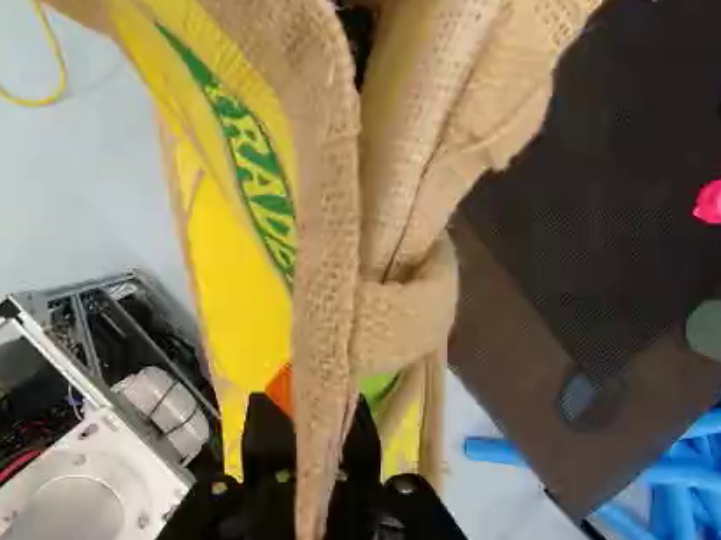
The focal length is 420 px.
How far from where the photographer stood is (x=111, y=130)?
3.203 feet

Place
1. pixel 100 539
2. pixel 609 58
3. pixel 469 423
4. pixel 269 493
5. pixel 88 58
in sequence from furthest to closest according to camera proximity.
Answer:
pixel 469 423 > pixel 88 58 > pixel 609 58 > pixel 100 539 > pixel 269 493

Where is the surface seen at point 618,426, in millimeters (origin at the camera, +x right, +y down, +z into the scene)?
(335, 207, 571)

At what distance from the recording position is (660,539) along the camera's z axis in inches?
50.84

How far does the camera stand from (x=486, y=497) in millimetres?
1291

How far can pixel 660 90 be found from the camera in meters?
0.539

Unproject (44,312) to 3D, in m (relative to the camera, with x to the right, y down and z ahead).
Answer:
(-0.391, 0.052, 0.474)

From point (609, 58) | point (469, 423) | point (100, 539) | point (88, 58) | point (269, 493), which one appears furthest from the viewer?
point (469, 423)

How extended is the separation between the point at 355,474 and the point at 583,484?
57.2 cm

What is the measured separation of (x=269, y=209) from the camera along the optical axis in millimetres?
166

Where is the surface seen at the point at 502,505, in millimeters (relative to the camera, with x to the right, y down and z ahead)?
(444, 742, 1306)

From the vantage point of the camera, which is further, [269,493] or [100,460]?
[100,460]

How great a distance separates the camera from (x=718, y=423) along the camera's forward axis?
1197 millimetres

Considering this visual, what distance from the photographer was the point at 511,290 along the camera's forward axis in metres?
0.531

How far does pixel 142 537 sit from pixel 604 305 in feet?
2.208

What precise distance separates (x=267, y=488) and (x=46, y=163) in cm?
114.7

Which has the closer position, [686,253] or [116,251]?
[686,253]

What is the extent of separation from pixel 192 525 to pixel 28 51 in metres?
1.229

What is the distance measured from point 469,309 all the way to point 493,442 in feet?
2.945

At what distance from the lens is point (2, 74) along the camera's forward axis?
35.85 inches

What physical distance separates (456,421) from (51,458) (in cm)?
105.2

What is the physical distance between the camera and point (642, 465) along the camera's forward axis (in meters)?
0.581

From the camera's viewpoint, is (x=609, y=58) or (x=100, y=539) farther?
(x=609, y=58)
